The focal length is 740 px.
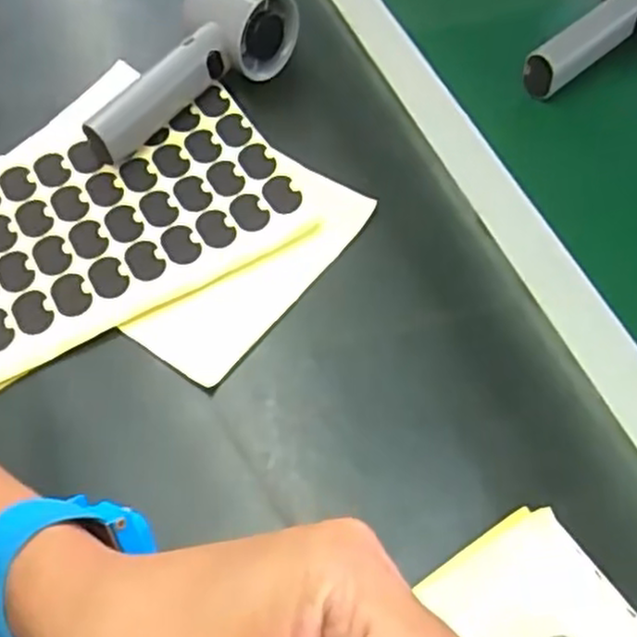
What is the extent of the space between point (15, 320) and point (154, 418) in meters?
0.097

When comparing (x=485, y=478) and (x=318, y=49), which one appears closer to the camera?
(x=485, y=478)

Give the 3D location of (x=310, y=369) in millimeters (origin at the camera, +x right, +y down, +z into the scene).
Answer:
(-4, 27, 391)

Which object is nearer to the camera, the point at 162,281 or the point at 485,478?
the point at 485,478

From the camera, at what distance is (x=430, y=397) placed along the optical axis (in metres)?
0.381

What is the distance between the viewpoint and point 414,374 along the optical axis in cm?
38.7

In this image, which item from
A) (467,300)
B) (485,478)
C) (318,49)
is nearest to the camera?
(485,478)

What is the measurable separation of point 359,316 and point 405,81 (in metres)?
0.183

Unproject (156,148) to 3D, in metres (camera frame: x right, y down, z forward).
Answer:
(-0.102, -0.107, 0.475)

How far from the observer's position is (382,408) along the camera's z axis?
379 millimetres

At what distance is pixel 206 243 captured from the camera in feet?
1.413

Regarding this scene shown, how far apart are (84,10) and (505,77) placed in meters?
0.319

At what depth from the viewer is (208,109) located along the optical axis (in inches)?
19.31

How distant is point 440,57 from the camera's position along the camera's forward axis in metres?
0.561

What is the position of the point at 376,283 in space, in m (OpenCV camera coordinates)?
(0.033, -0.020, 0.419)

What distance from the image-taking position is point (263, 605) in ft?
0.557

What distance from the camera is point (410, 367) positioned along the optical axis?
39.0 cm

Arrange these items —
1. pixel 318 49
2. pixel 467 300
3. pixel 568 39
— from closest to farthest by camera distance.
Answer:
pixel 467 300, pixel 568 39, pixel 318 49

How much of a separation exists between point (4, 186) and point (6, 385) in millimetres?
139

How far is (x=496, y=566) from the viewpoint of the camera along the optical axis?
0.318m

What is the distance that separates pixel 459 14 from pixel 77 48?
277 millimetres

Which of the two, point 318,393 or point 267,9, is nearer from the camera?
point 318,393

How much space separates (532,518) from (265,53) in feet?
1.131
